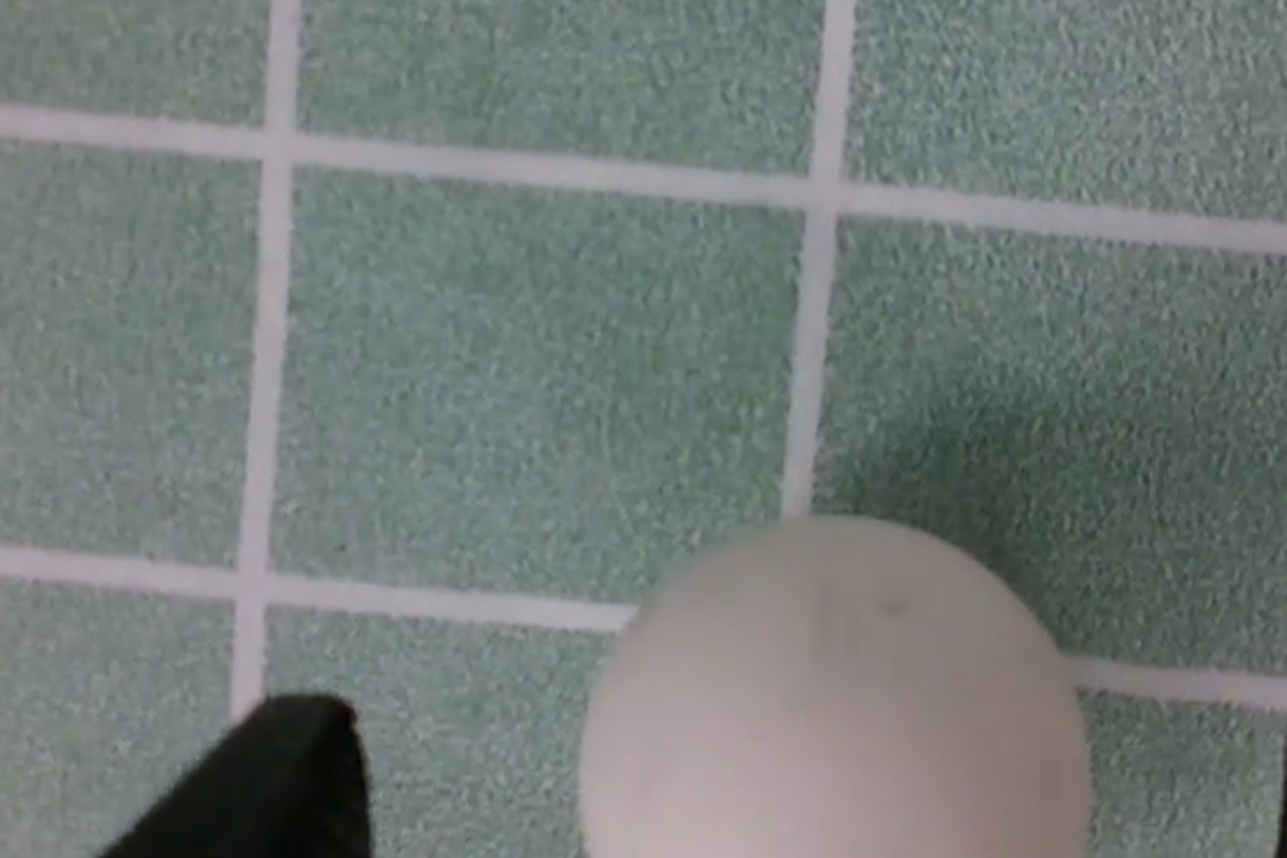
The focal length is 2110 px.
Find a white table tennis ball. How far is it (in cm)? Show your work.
Location: (828, 775)
Endpoints: (579, 783), (1089, 783)
Apparent size = 1089 - 579 = 510 px
Real size ≈ 3.8 cm
Depth = focal length · real size / apparent size = 2110 · 3.8 / 510 = 15.7 cm
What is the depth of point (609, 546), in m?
0.192
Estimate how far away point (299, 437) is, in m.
0.192
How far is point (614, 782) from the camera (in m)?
0.158
